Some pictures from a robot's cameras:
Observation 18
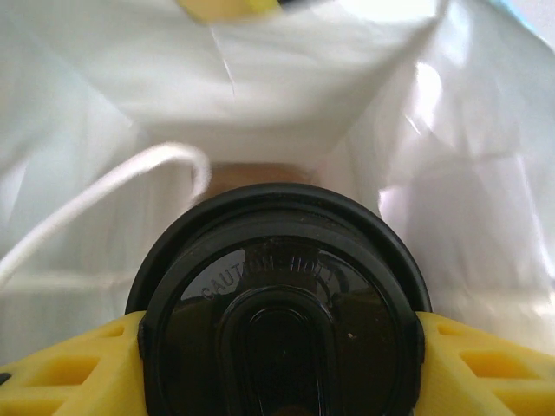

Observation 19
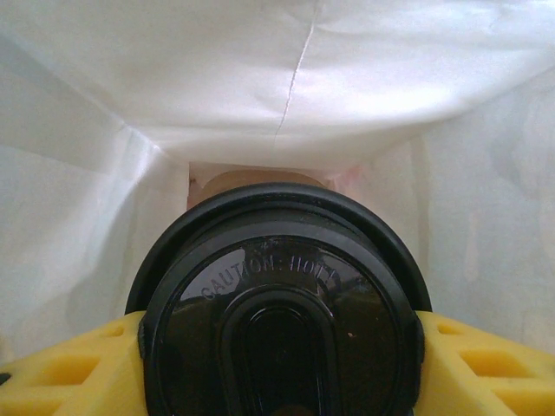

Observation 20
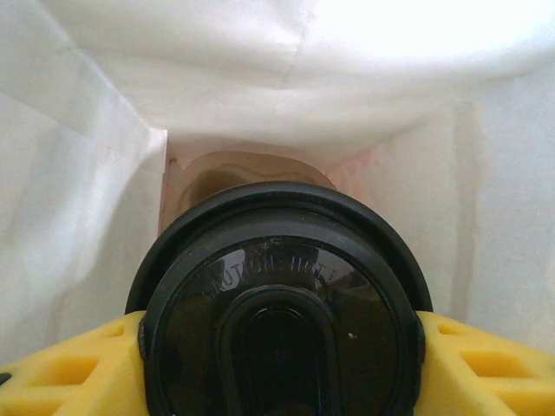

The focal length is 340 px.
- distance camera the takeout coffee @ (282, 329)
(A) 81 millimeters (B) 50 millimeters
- A
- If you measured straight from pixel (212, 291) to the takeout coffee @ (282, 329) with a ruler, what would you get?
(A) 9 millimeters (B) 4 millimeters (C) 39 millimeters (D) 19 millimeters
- D
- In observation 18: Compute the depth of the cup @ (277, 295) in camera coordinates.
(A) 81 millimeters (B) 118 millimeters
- A
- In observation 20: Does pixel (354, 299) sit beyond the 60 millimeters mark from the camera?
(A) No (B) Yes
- B
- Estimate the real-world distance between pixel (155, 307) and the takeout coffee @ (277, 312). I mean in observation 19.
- 29 millimeters
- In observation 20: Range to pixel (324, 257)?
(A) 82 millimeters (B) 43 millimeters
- A
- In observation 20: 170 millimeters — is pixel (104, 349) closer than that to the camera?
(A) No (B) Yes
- B
